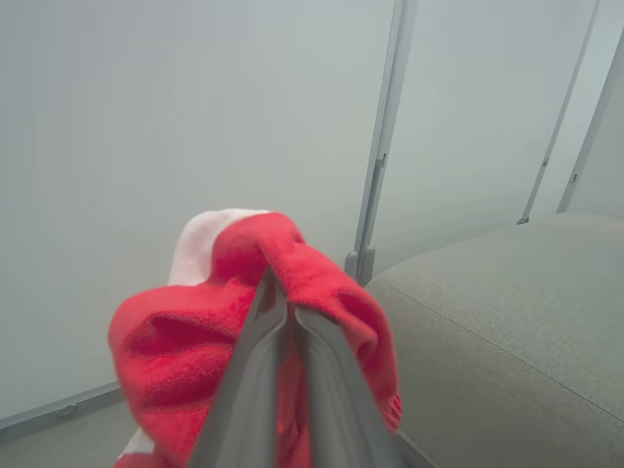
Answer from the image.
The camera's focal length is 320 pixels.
(1) What depth does the camera see the spot at (19,189) at?
A: 16 inches
B: 8 inches
Solution: A
(2) I want to know how far the spot at (84,292) is from the camera.
A: 19 inches
B: 12 inches
Solution: A
(3) Estimate the distance from the camera to the spot at (462,443).
A: 11 inches
B: 4 inches
C: 16 inches
D: 7 inches
Solution: C
